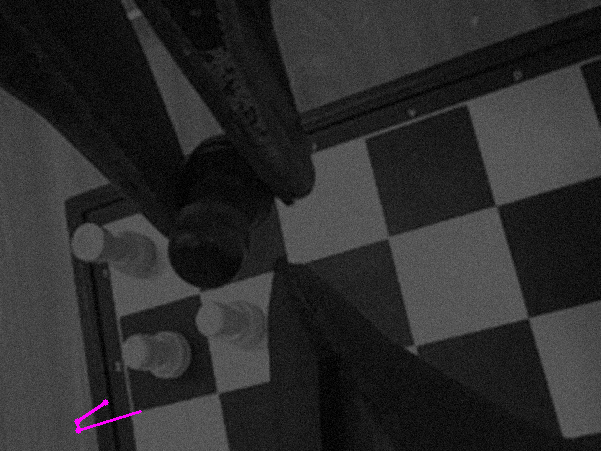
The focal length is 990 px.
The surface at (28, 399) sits 0.400 m from the camera.
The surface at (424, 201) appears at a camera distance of 0.326 m.
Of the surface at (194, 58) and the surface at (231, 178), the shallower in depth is the surface at (194, 58).
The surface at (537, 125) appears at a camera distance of 0.316 m.
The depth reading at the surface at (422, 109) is 0.332 m.
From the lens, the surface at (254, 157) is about 0.148 m away.
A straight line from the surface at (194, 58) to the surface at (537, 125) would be 0.206 m long.
